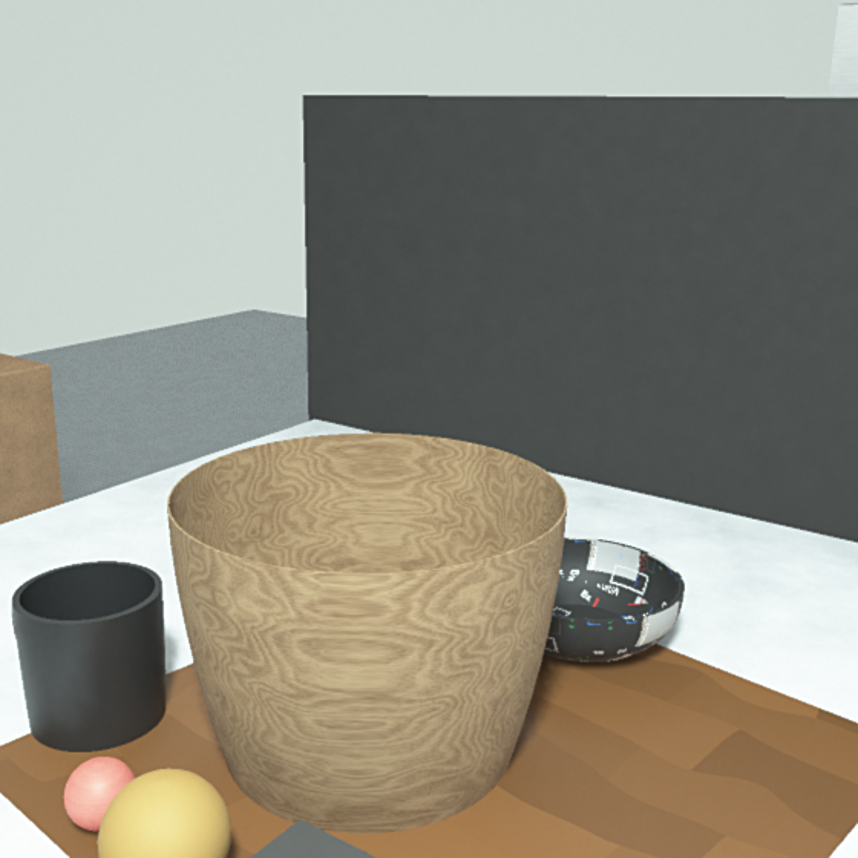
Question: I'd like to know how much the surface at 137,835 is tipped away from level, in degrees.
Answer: 52

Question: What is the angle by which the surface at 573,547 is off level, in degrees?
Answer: 84

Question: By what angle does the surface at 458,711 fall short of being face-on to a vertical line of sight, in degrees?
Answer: 81

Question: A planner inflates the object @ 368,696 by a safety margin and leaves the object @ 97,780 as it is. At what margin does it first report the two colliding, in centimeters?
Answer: 5

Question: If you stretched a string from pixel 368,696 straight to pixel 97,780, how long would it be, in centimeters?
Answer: 17

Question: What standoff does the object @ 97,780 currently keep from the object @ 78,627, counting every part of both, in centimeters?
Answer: 5

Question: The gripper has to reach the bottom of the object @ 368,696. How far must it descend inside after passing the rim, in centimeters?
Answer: 17

